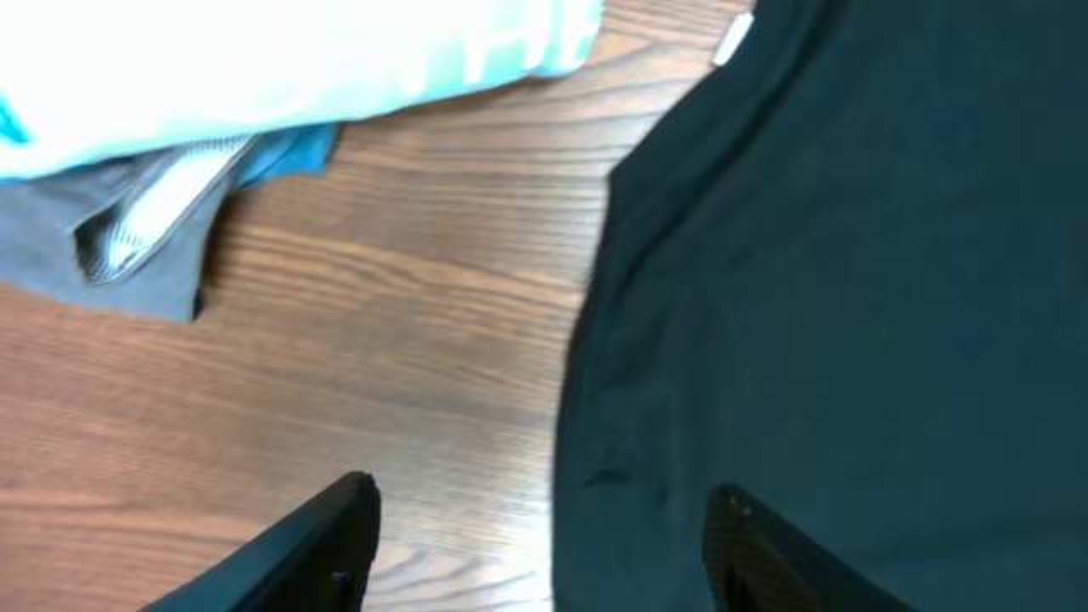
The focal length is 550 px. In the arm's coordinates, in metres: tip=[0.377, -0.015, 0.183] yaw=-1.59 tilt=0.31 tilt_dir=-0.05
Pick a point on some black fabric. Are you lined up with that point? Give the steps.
Black fabric: at (828, 349)
Going straight down, the gripper lands at: (540, 320)
Gap right in the image ≈ 0.151 m
Gap up in the image ≈ -0.015 m
Image right, in the arm's axes = (cos(yaw), sin(yaw)) = (cos(-1.59), sin(-1.59)) = (-0.019, -1.000)
Image up, in the arm's axes = (-sin(yaw), cos(yaw)) = (1.000, -0.019)
Move = gap right * image right + gap up * image up = 0.151 * (-0.019, -1.000) + (-0.015) * (1.000, -0.019) = (-0.018, -0.151) m
New position = tip + move = (0.377, -0.015) + (-0.018, -0.151) = (0.359, -0.166) m
Distance to move = sqrt((-0.018)^2 + (-0.151)^2) = 0.152 m
Lined up (within 0.02 m)? 0.152 >= 0.02, so no
